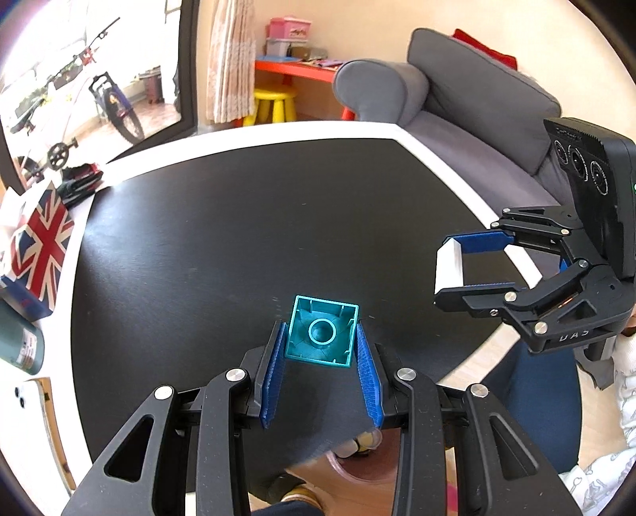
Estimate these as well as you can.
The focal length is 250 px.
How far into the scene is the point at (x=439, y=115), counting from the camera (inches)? 34.0 in
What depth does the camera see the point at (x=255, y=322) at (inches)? 8.4 in
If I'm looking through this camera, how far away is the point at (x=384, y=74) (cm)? 48.8 cm
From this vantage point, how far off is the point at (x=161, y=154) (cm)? 34.5 cm
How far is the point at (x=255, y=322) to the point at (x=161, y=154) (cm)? 37.6 cm
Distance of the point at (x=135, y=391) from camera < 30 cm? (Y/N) Y
